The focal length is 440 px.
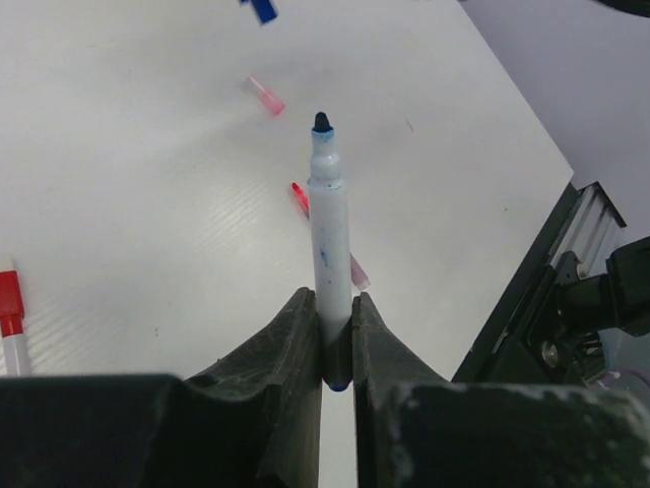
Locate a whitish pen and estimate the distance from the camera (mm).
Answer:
(8, 306), 233 mm

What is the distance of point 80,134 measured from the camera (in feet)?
0.964

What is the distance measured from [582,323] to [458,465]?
54.3cm

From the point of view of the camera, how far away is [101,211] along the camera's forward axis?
0.284 m

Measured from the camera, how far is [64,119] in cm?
29.2

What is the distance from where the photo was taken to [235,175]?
345 mm

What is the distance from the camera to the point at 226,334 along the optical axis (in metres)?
0.298

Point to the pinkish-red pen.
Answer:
(300, 196)

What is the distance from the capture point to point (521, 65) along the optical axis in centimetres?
68.8

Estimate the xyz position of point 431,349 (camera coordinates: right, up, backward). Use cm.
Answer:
(9.6, -9.5, -39.2)

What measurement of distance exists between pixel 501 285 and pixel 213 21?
1.276 ft

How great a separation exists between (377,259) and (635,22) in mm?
520

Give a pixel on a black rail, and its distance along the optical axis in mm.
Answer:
(525, 306), 491 mm

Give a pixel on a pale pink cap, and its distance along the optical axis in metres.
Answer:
(265,99), 0.384 metres

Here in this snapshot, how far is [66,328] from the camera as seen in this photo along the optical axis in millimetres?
251

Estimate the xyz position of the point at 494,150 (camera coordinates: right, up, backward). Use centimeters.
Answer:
(22.4, 12.3, -57.1)

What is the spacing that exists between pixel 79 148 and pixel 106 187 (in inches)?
1.17

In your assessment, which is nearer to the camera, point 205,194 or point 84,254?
point 84,254

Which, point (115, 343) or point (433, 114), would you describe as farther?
point (433, 114)

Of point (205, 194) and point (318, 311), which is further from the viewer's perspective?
point (205, 194)

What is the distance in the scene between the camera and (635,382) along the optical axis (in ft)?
1.841
